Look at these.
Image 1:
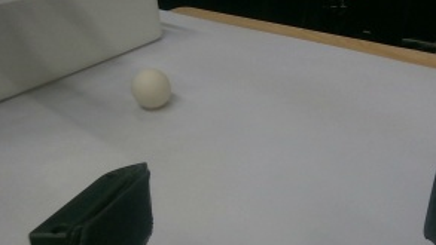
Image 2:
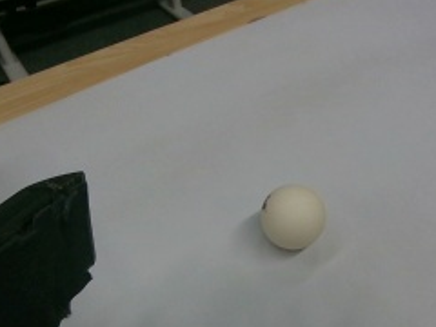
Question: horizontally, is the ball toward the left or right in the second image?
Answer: Right.

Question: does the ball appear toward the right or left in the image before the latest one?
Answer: Left.

